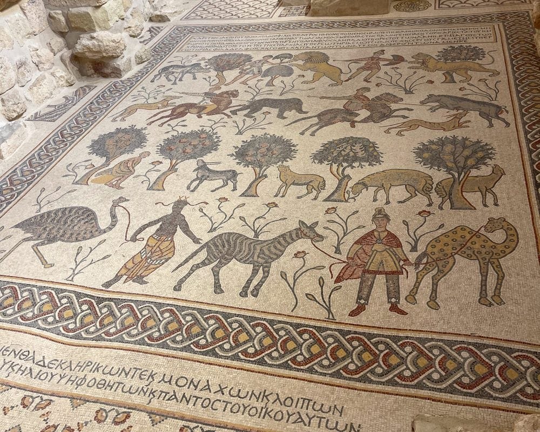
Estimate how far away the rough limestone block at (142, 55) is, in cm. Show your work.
Opposite edges: (142, 45), (142, 63)
True size ≈ 15.2 cm
Size in the image = 63 - 45 = 18 px
Focal length ≈ 490 px
Distance = focal length · true size / size in the image = 490 · 15.2 / 18 = 413.8 cm
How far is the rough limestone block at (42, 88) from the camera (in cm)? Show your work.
Opposite edges: (53, 78), (31, 101)
True size ≈ 24.2 cm
Size in the image = √((53 - 31)² + (101 - 78)²) = 32 px
Distance = focal length · true size / size in the image = 490 · 24.2 / 32 = 370.6 cm
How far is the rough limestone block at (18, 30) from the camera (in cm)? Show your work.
Opposite edges: (8, 14), (23, 44)
True size ≈ 24.3 cm
Size in the image = √((23 - 8)² + (44 - 14)²) = 34 px
Distance = focal length · true size / size in the image = 490 · 24.3 / 34 = 350.2 cm
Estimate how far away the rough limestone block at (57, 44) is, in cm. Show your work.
Opposite edges: (49, 37), (59, 52)
True size ≈ 13.7 cm
Size in the image = √((59 - 49)² + (52 - 37)²) = 18 px
Distance = focal length · true size / size in the image = 490 · 13.7 / 18 = 372.9 cm
